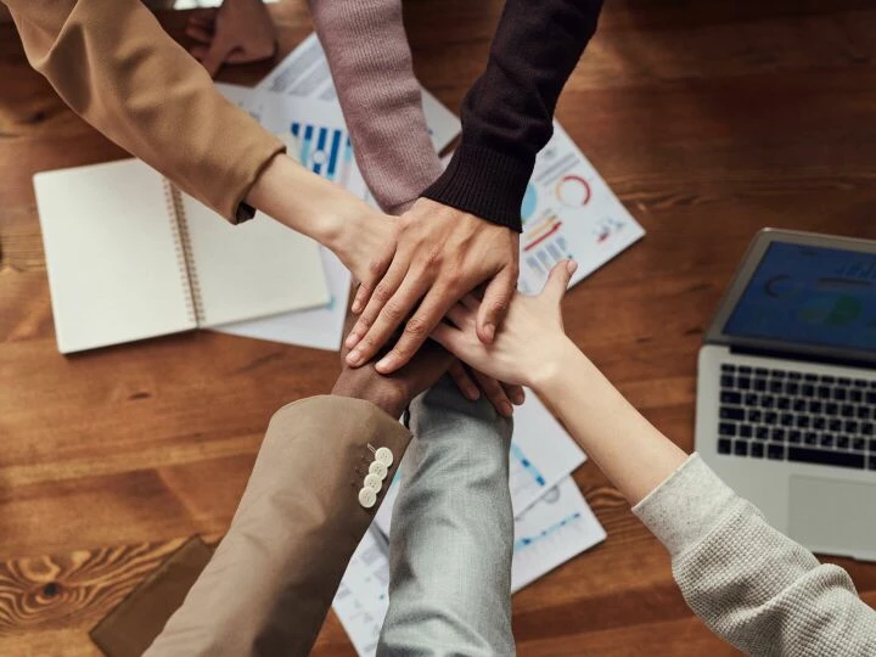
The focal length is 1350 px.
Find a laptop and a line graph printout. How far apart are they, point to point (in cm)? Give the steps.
Laptop: pixel (796, 389), depth ≈ 129.1 cm
Line graph printout: pixel (529, 560), depth ≈ 128.8 cm
Difference across the image ≈ 30.3 cm
Depth difference = 129.1 - 128.8 = 0.3 cm
Straight-line distance = √(difference across the image² + depth difference²) = √(30.3² + 0.3²) = 30.3 cm
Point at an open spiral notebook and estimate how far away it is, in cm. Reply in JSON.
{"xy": [161, 259], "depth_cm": 133.0}
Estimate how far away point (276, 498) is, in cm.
104.0
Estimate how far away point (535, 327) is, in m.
1.212
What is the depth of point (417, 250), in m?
1.205
